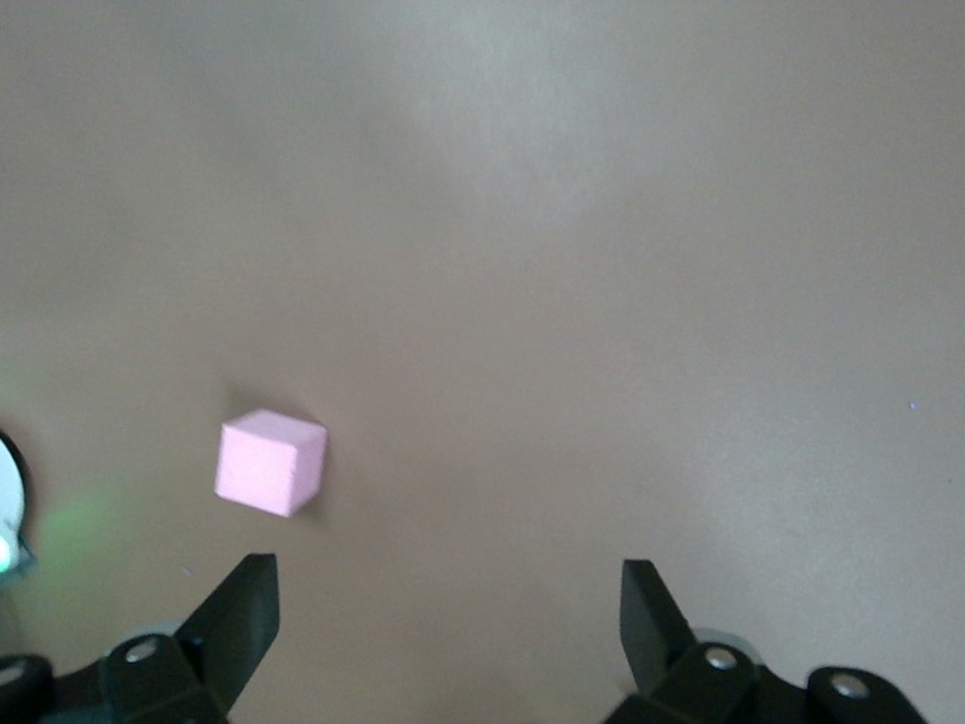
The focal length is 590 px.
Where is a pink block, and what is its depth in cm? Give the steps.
Position in the image: (273, 453)
Edges: (221, 448), (320, 475)
Size in the image = √((320 − 221)² + (475 − 448)²) = 103 px
Actual size ≈ 8.4 cm
Distance from the camera = focal length × actual size ÷ size in the image = 590 × 8.4 ÷ 103 = 48.1 cm
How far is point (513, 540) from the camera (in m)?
0.500
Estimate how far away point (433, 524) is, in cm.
50.9
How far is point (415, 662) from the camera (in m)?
0.533
